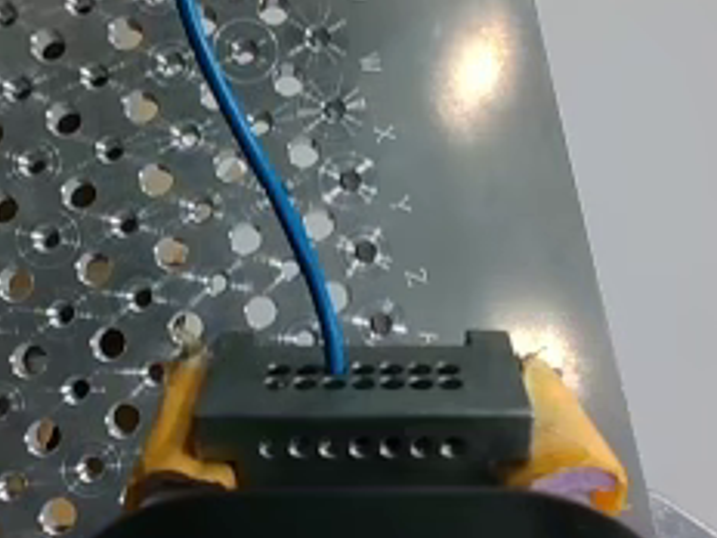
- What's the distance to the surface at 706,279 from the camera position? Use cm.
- 27.2 centimetres
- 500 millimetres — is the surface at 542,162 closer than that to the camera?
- Yes
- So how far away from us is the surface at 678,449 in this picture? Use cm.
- 27.1 centimetres
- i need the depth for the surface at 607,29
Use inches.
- 10.6 inches
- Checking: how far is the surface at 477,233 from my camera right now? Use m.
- 0.254 metres
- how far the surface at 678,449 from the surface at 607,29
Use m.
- 0.123 metres
